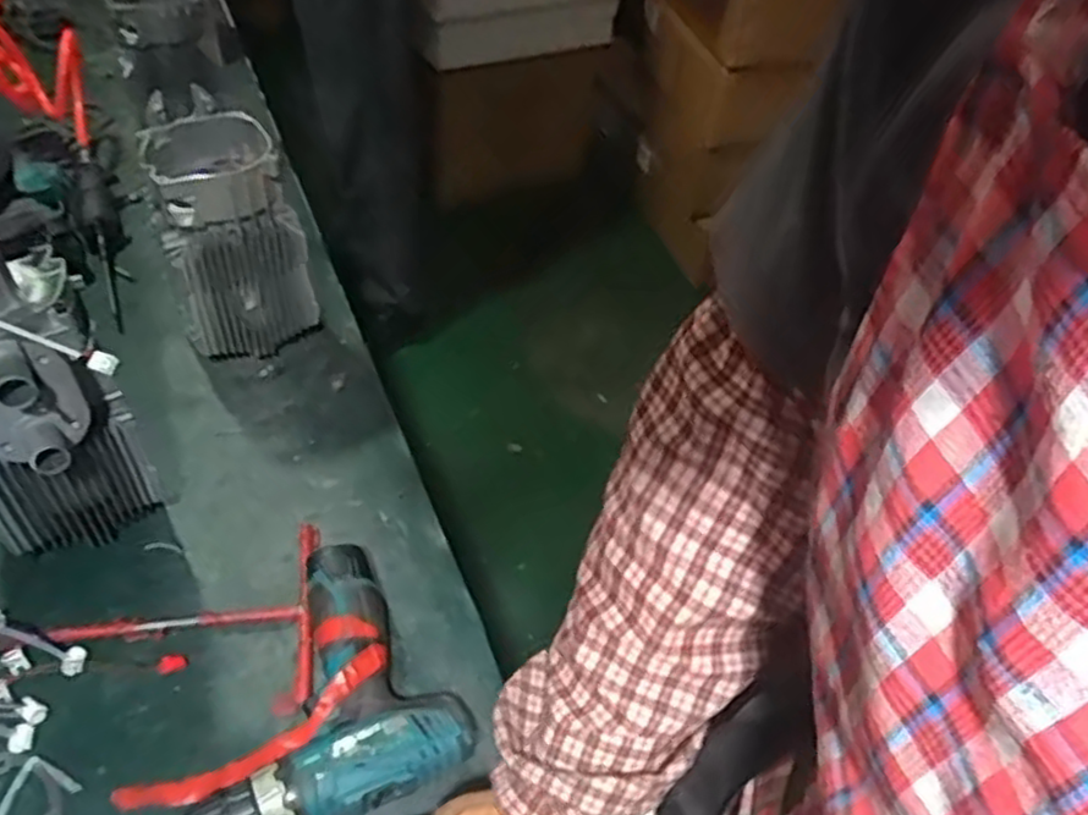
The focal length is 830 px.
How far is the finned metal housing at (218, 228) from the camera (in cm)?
81.3
